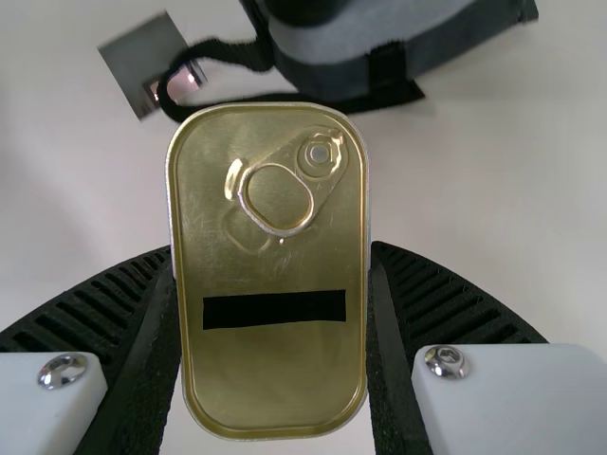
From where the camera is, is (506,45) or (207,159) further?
(506,45)

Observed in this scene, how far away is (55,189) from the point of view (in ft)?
0.881

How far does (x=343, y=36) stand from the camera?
27.6cm

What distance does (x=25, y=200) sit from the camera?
10.55 inches

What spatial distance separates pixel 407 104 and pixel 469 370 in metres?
0.243

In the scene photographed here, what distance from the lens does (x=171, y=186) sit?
0.328 ft

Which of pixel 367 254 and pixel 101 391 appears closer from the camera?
pixel 101 391

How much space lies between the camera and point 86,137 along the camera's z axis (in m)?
0.273

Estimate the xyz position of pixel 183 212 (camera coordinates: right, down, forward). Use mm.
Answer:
(-33, -4, 100)

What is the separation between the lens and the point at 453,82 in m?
0.272

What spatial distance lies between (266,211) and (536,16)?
0.653 feet

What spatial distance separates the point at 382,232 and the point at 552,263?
4.70 inches

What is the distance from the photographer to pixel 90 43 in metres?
0.282

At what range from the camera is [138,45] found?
0.281 meters

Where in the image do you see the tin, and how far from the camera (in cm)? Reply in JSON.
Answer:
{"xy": [275, 379], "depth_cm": 10.4}

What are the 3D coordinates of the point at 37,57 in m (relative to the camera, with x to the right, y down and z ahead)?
(-0.203, -0.129, 0.281)

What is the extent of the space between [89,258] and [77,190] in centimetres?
5.1

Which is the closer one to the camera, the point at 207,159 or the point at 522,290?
the point at 207,159
